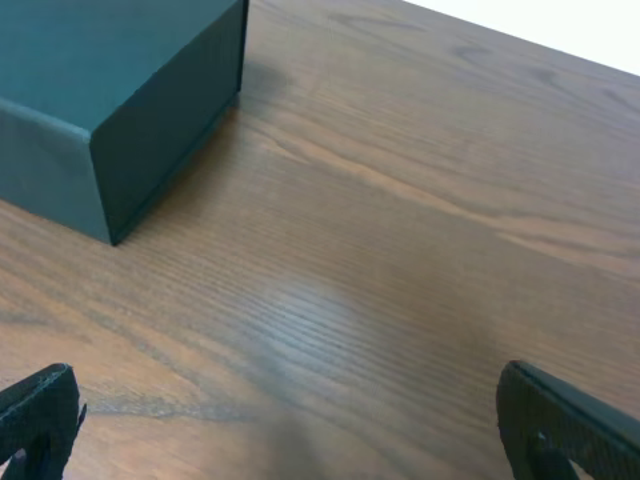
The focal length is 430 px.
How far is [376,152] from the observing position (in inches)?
13.55

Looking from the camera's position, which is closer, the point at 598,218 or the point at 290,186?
the point at 290,186

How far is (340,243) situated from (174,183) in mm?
116

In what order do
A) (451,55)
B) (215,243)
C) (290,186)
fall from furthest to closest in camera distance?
(451,55) > (290,186) > (215,243)

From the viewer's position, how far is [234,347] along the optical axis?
222 millimetres

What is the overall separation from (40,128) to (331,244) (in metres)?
0.171

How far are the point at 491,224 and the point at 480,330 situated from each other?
91 millimetres

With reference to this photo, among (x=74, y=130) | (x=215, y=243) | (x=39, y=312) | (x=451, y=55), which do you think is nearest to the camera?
(x=74, y=130)

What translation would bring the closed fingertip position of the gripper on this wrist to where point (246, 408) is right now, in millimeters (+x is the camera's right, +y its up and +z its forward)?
(-27, -46, 110)

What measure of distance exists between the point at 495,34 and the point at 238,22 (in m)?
0.374

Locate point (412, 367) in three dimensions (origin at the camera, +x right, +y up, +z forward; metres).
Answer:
(0.049, -0.069, 0.239)

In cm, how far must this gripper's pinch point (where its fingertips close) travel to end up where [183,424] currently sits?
12.4

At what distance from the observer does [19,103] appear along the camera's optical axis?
0.179m

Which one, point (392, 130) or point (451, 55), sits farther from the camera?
point (451, 55)

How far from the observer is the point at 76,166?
0.634 feet

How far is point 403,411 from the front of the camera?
223 millimetres

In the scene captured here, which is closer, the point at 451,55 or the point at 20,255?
the point at 20,255

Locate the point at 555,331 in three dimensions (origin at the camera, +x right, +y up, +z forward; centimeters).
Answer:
(14.2, -5.6, 27.5)

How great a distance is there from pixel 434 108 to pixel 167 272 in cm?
28.4

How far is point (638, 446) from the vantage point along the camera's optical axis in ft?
0.212

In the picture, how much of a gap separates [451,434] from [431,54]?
0.386 m

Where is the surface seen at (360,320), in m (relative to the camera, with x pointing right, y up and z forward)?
(0.022, -0.046, 0.249)

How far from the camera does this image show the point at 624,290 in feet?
1.022

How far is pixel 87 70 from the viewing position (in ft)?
0.658

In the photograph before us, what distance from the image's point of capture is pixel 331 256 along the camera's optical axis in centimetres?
27.2

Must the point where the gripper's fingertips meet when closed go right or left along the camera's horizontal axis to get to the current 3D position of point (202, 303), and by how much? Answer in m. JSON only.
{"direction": "left", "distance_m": 0.056}

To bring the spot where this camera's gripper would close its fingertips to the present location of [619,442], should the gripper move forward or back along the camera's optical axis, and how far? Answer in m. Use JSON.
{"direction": "back", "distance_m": 0.028}
